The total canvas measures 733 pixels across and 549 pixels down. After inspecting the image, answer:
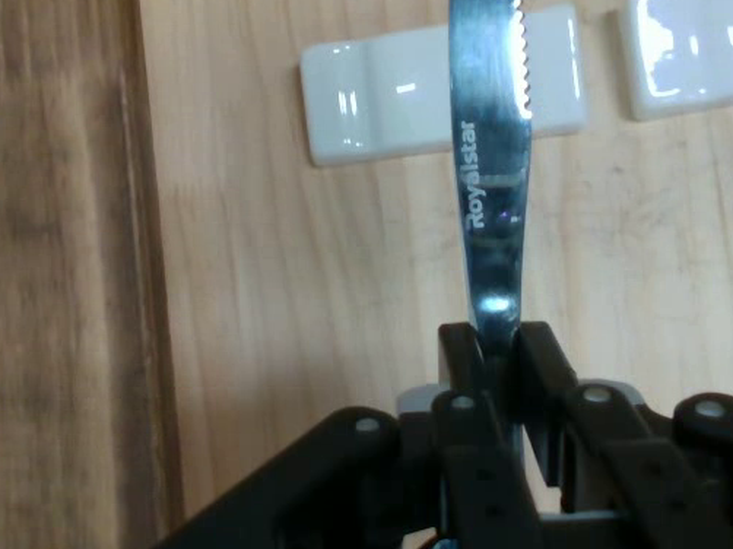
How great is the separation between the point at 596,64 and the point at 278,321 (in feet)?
0.507

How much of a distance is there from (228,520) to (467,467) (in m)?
0.033

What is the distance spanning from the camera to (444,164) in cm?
33.8

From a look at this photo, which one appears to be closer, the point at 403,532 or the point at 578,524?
the point at 578,524

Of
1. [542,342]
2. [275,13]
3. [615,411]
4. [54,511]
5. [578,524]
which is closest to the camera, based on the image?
[578,524]

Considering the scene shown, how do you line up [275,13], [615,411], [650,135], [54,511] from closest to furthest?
1. [615,411]
2. [54,511]
3. [650,135]
4. [275,13]

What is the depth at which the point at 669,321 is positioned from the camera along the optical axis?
31.9 centimetres

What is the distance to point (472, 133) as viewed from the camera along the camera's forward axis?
181 mm

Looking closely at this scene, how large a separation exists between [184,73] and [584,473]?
27.2 cm

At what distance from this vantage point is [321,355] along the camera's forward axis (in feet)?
1.111

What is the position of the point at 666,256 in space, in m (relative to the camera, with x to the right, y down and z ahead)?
(0.108, -0.007, 0.321)

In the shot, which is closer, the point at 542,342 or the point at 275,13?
the point at 542,342

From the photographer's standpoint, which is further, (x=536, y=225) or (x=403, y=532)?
(x=536, y=225)

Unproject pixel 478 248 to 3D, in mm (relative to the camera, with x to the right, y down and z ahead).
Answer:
(24, -5, 189)

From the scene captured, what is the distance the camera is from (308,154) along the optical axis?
34.6 centimetres

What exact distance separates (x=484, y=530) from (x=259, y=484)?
0.119 ft

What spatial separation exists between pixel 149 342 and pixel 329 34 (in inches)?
6.50

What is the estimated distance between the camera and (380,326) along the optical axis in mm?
336

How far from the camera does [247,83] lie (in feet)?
1.161

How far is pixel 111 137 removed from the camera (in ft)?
0.810

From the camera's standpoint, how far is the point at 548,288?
0.327m

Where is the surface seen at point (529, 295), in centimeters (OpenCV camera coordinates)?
(6.0, 0.8, 32.8)

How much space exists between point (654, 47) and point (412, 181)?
9.8cm
